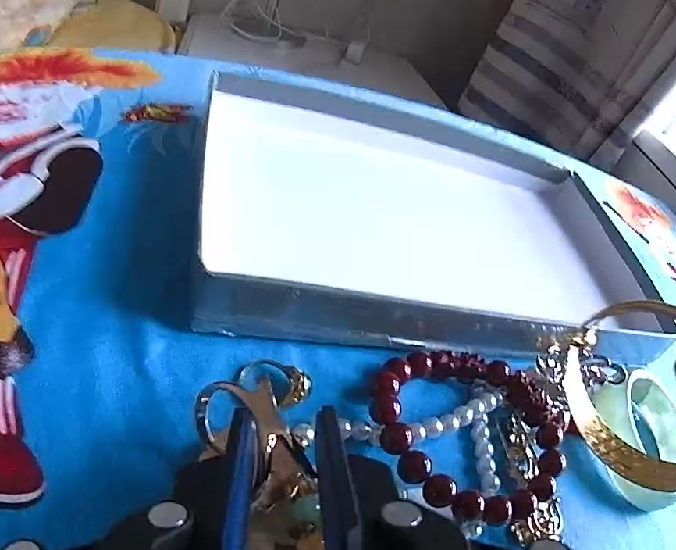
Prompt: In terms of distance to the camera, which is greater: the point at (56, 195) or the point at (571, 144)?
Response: The point at (571, 144).

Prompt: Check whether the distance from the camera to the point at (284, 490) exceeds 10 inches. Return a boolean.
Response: False

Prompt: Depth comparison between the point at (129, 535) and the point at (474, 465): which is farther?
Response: The point at (474, 465).

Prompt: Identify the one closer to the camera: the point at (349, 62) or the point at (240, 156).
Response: The point at (240, 156).

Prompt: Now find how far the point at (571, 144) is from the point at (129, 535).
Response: 35.1 inches.

